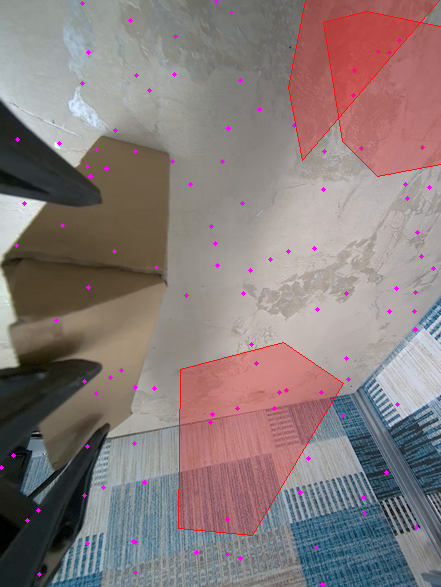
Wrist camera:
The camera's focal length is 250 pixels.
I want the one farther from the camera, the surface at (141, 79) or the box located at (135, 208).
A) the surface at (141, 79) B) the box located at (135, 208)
A)
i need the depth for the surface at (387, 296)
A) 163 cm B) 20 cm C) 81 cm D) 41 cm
D)
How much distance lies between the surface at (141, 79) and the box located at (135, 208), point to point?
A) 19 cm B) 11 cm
B)
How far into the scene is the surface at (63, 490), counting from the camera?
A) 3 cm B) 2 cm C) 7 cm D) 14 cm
D)
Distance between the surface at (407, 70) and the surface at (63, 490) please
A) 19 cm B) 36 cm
B)
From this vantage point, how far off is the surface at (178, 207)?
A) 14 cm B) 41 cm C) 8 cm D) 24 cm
D)
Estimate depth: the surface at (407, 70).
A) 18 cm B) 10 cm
A)
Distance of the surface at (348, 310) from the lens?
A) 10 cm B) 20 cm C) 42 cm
C)
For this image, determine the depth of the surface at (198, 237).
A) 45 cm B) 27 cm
B)
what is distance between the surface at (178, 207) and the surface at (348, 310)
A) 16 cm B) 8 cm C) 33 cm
C)
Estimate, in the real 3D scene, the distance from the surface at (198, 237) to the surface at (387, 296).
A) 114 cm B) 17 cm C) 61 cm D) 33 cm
D)
